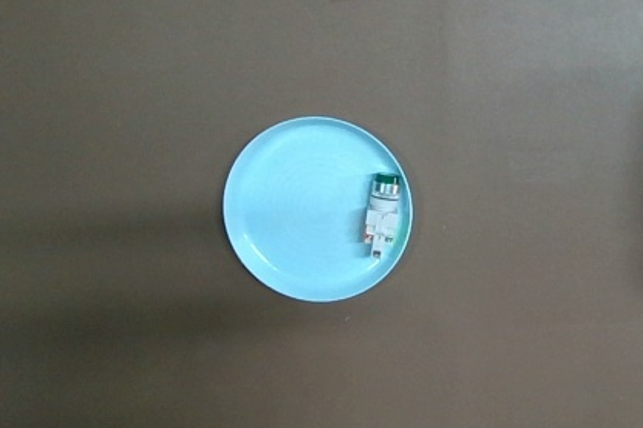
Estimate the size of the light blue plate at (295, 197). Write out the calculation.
Actual span ≈ 18.5 cm
Edge pixels: (224, 209), (412, 209)
Span in the image = 412 - 224 = 188 px
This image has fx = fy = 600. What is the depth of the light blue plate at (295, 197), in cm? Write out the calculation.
Depth = focal length × actual span / span in the image = 600 × 18.5 / 188 = 59.0 cm
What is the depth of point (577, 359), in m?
0.64
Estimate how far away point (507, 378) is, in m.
0.64
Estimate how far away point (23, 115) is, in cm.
57.6
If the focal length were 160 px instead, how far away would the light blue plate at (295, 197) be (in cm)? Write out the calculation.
Depth = focal length × actual span / span in the image = 160 × 18.5 / 188 = 15.7 cm
